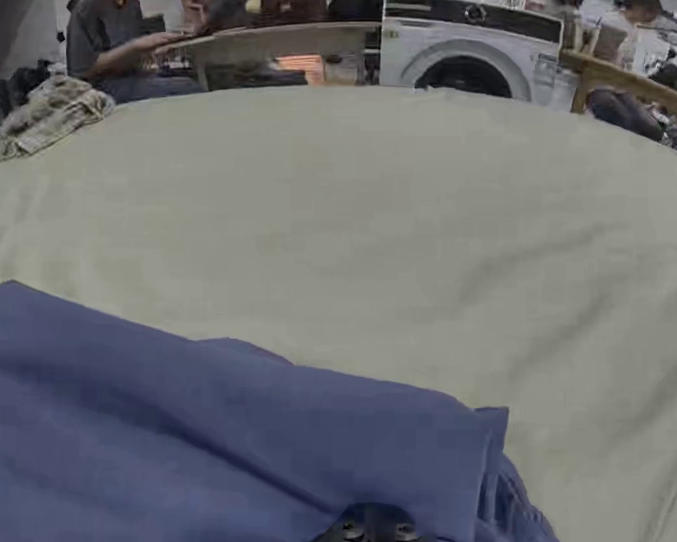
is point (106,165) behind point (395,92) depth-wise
no
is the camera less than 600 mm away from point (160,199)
yes
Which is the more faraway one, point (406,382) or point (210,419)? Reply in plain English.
Of point (406,382) and point (210,419), the camera is farther from point (406,382).
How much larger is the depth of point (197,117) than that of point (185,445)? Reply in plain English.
The depth offset of point (197,117) relative to point (185,445) is 485 mm.
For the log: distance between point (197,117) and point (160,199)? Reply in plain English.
The vector from point (197,117) to point (160,199) has a length of 362 mm.
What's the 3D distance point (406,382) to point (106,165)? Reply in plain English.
From point (406,382) to point (106,165) it is 490 mm.
